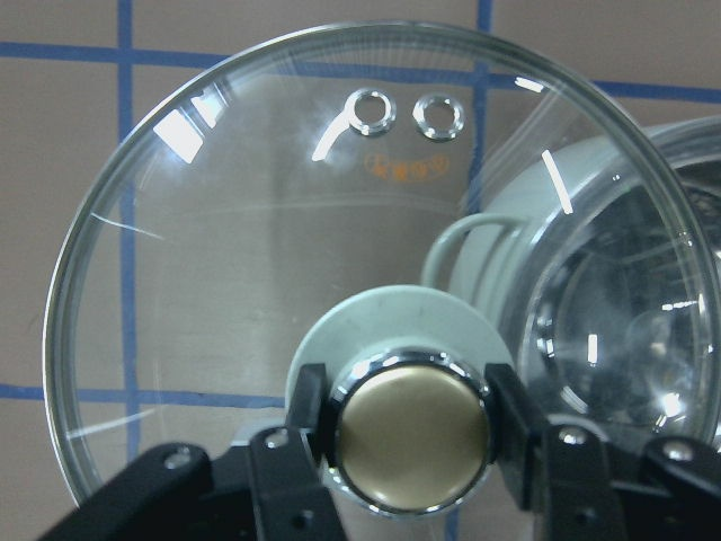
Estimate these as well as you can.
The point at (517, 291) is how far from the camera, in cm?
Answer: 20.8 cm
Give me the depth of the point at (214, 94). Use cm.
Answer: 19.0 cm
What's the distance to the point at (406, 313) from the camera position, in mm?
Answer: 146 mm
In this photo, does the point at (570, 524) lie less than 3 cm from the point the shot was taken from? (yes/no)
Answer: no
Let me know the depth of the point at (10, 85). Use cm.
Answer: 35.2 cm
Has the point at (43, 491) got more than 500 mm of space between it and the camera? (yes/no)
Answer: no
